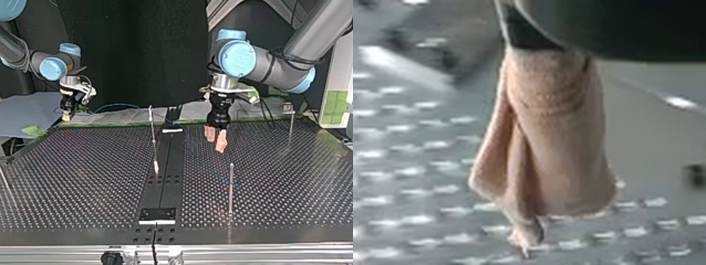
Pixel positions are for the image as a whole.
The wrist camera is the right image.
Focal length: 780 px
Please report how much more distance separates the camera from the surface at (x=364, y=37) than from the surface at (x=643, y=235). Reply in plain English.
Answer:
The surface at (x=364, y=37) is farther from the camera than the surface at (x=643, y=235) by 10.2 centimetres.
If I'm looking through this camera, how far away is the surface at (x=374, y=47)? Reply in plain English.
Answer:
The camera is separated from the surface at (x=374, y=47) by 41.1 centimetres.
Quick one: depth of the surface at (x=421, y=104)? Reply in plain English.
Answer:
In camera coordinates, the surface at (x=421, y=104) has a depth of 38.3 centimetres.
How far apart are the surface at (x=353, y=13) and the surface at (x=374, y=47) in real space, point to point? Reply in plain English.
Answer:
The surface at (x=374, y=47) lies at a distance from the surface at (x=353, y=13) of about 3.7 centimetres.
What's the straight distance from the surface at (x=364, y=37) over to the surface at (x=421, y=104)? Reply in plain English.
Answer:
Taking depth into account, the surface at (x=364, y=37) and the surface at (x=421, y=104) are 6.3 centimetres apart.
